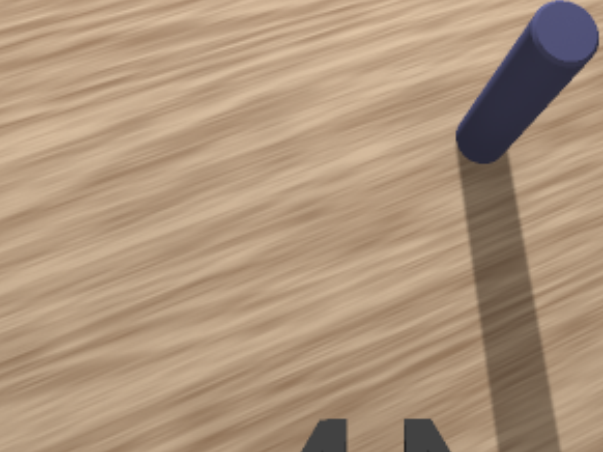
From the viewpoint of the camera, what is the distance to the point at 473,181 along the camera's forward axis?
273 mm

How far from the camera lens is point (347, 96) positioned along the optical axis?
0.278 meters

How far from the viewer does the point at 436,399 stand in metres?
0.251

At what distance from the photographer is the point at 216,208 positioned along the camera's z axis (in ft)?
0.864

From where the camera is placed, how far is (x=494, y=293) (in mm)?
262

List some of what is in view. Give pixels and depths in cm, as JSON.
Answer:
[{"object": "cylinder", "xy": [527, 79], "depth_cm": 21.4}]
